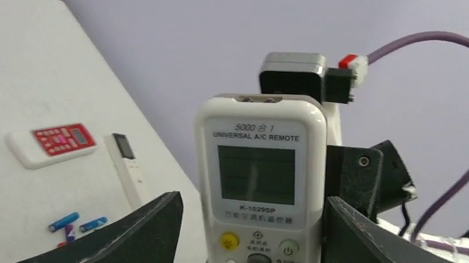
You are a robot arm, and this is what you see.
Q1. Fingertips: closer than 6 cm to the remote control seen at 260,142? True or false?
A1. True.

